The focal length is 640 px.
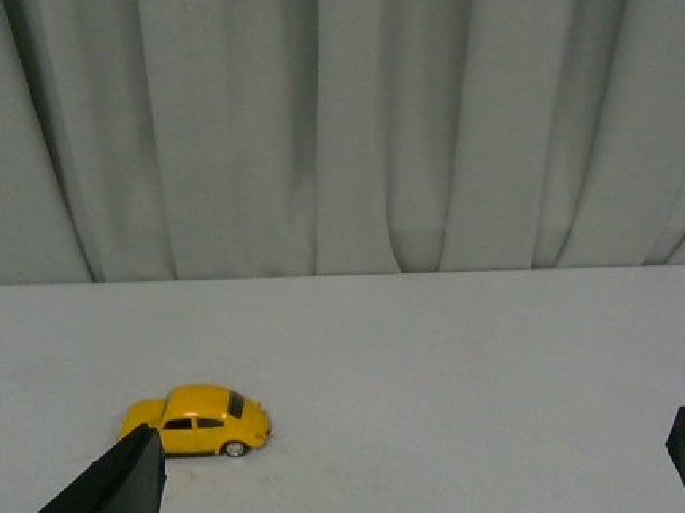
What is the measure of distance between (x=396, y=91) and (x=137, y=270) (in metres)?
0.288

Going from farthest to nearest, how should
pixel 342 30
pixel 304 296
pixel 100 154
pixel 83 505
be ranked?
pixel 304 296 → pixel 100 154 → pixel 342 30 → pixel 83 505

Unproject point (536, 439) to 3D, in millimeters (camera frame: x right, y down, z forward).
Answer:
(140, 132, 450)

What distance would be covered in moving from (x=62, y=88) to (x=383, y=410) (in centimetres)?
34.8

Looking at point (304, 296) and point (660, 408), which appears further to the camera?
point (304, 296)

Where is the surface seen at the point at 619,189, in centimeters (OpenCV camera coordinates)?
(23.9, -5.7, 54.9)

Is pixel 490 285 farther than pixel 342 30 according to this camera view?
Yes

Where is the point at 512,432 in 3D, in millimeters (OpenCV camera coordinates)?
(124, 129, 456)

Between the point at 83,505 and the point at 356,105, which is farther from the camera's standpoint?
the point at 356,105

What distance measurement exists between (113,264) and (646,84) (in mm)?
475

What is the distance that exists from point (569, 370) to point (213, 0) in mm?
397

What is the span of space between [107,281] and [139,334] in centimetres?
8.1

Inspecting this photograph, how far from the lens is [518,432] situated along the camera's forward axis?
17.95 inches

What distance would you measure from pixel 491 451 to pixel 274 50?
0.334 meters

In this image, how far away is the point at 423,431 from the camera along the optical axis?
0.457 meters

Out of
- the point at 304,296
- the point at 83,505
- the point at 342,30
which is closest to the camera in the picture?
the point at 83,505

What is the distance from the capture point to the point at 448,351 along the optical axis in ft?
1.775

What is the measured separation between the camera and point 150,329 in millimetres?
567

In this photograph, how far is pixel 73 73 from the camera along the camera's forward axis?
0.486m

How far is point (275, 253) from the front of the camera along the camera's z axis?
0.578 meters

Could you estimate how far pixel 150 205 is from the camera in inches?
21.66

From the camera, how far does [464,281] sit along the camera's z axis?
25.07 inches

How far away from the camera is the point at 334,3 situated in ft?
1.474
